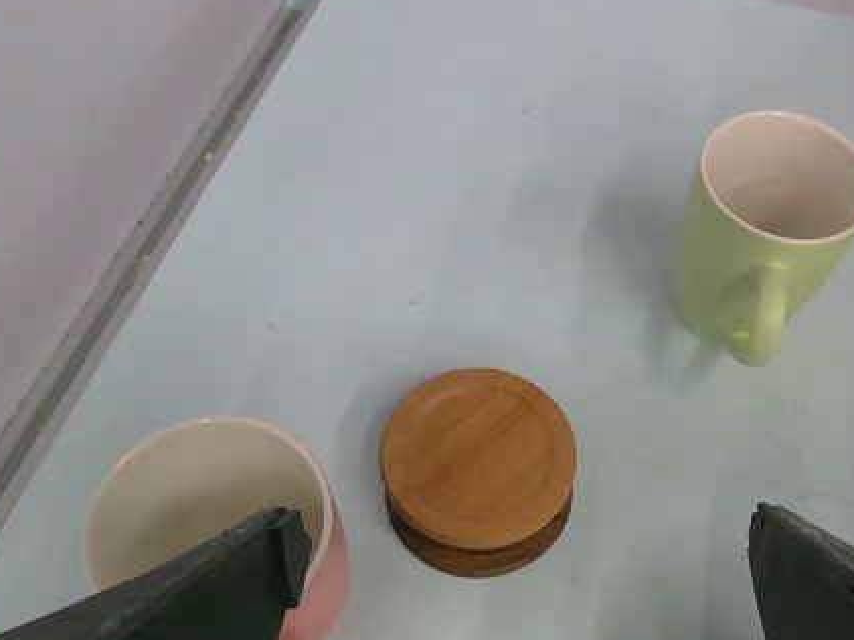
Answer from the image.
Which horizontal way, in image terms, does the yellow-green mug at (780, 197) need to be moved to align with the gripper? left
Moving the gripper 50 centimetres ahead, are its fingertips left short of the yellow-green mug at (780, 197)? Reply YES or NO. NO
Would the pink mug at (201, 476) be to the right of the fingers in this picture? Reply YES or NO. NO
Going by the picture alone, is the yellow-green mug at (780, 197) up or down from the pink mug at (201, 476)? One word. up
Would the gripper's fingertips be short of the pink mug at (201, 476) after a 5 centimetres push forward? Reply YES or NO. YES
